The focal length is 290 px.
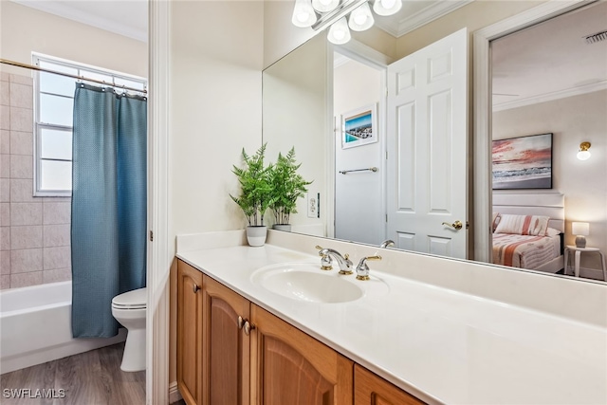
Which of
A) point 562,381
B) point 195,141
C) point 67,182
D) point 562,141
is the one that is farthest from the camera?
point 67,182

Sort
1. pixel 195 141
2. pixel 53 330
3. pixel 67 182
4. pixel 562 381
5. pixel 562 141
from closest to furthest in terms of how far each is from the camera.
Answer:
1. pixel 562 381
2. pixel 562 141
3. pixel 195 141
4. pixel 53 330
5. pixel 67 182

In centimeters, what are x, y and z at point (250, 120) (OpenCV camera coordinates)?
(-33, -51, 178)

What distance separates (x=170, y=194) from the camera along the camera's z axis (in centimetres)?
146

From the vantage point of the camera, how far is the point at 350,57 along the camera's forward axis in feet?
4.48

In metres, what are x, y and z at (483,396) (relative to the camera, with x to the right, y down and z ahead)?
(0.25, 0.27, 0.39)

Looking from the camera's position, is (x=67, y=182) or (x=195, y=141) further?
(x=67, y=182)

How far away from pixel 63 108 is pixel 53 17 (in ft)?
2.34

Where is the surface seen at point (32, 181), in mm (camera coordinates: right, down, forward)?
(-2148, -166, 2271)

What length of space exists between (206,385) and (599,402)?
120 cm

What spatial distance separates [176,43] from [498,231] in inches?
65.7

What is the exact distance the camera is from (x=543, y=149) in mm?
750

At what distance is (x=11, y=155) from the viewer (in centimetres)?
220

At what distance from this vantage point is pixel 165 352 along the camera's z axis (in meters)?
1.45

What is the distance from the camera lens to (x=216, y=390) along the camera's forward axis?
1.08 m

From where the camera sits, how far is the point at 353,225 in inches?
52.1

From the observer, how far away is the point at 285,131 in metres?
1.75

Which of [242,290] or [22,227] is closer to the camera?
[242,290]

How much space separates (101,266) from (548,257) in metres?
2.50

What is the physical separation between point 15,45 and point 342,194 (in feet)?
9.11

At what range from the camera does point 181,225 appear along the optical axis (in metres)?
1.50

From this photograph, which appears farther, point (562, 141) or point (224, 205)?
point (224, 205)

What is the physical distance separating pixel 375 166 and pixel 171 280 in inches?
45.6
